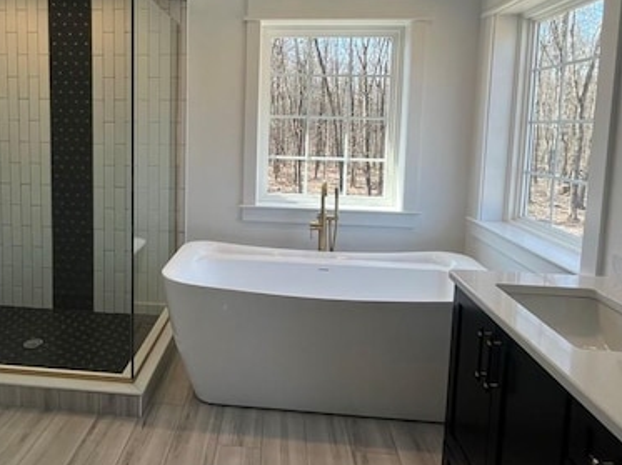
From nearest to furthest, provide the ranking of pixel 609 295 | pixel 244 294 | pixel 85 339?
pixel 609 295
pixel 244 294
pixel 85 339

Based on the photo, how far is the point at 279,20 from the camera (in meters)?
3.02

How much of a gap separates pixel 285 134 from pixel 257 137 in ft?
0.84

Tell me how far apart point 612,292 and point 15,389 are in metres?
2.62

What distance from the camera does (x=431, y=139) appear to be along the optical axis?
3.26 m

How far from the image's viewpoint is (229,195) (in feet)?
10.7

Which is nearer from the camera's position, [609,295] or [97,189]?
[609,295]

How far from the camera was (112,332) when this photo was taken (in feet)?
9.46

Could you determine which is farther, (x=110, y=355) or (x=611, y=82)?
(x=110, y=355)

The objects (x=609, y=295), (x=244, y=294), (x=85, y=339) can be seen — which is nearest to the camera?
(x=609, y=295)

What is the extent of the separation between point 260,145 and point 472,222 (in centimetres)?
148

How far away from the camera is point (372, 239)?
11.2ft

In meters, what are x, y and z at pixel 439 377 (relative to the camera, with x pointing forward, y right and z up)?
(2.47, 0.58, -0.66)

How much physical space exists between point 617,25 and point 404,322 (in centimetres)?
149

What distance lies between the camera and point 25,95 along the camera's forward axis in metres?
2.73

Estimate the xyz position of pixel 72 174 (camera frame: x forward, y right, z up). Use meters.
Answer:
(2.90, -1.60, 0.39)

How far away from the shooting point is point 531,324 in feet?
4.94

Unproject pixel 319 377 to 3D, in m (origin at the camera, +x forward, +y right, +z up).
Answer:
(2.45, 0.02, -0.69)

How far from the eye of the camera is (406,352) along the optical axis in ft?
7.91

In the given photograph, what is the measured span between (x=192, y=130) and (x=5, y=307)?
5.75 feet

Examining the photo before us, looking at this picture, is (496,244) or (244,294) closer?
(244,294)

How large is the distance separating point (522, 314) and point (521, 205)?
1.71m

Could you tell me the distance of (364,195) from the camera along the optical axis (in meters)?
3.48
